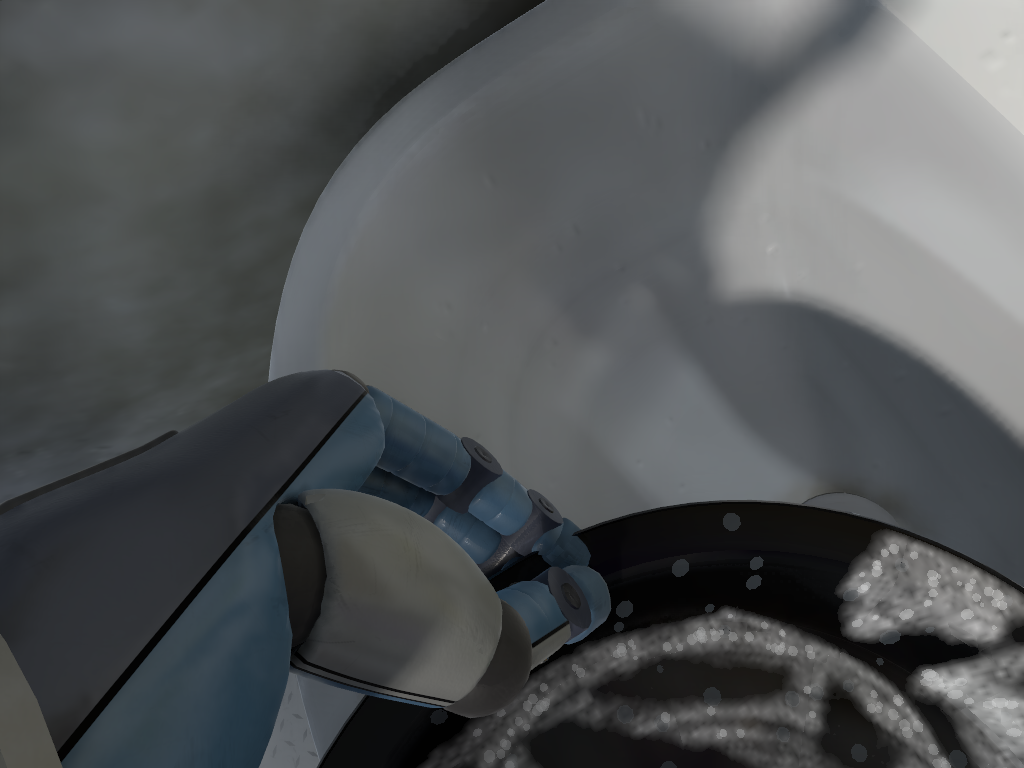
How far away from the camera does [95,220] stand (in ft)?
0.792

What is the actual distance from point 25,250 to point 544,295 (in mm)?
218

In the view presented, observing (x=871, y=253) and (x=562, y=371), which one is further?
(x=562, y=371)

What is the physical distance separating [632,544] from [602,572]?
10mm

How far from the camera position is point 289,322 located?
0.234 m

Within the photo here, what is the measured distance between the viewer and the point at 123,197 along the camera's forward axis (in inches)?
9.39

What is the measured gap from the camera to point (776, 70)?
9.54 inches

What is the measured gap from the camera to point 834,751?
15.5cm

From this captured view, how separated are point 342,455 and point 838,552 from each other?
0.409ft

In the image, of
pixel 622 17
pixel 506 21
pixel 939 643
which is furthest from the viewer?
pixel 506 21

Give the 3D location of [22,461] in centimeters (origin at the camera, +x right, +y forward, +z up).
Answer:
(-30.3, 37.4, -4.8)

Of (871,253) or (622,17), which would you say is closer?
(622,17)

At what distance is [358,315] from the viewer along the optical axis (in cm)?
24.1

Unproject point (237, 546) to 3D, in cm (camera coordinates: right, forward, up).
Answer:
(-3.0, 6.7, -1.8)

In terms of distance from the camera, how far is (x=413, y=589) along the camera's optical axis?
8.1cm

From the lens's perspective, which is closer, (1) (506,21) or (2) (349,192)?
(2) (349,192)

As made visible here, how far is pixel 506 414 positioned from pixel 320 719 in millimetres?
155

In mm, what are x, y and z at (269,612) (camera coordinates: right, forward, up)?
(-27, 67, -25)

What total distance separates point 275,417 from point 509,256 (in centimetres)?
20.8

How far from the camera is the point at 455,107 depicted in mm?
229

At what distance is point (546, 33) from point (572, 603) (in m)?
0.201

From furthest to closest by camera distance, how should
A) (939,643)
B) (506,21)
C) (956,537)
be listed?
(956,537) → (506,21) → (939,643)

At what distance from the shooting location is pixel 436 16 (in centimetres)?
23.7
